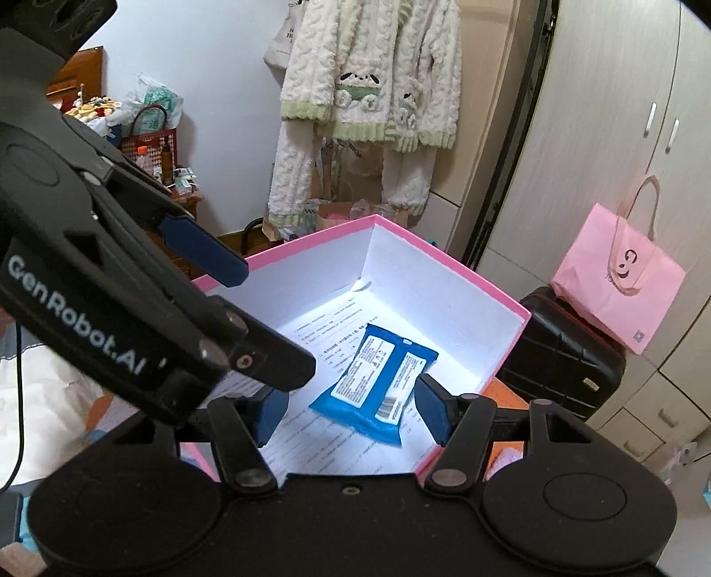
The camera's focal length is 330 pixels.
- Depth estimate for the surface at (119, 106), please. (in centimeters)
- 70.8 cm
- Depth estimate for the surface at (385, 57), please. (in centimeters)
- 67.3 cm
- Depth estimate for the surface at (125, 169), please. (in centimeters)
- 12.0 cm
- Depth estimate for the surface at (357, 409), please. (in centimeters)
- 27.7 cm
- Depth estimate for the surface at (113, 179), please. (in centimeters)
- 10.1 cm
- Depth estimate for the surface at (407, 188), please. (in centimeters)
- 110.8 cm
